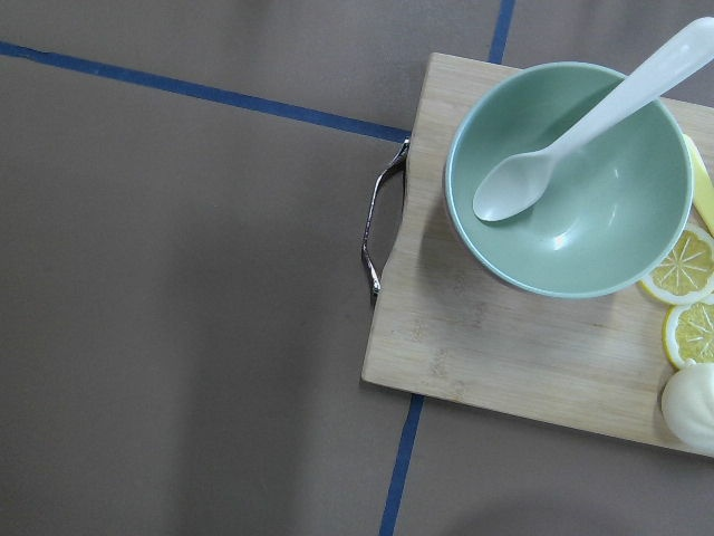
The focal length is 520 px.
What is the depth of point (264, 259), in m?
0.375
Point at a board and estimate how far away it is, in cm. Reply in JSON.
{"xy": [491, 334], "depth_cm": 36.0}
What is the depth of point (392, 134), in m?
0.378
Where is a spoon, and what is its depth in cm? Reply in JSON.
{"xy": [524, 184], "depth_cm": 32.7}
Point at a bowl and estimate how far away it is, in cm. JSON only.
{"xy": [580, 212], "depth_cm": 33.9}
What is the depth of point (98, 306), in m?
0.376
